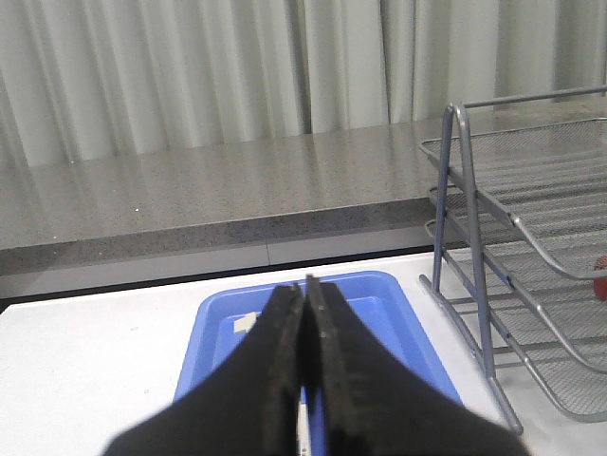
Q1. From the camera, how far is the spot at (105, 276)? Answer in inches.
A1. 28.9

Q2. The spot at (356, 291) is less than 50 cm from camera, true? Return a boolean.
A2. false

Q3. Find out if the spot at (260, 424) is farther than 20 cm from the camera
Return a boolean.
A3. false

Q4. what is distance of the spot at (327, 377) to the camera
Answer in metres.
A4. 0.078

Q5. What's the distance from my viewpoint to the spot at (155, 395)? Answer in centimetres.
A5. 50.6

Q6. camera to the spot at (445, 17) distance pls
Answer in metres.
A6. 1.196

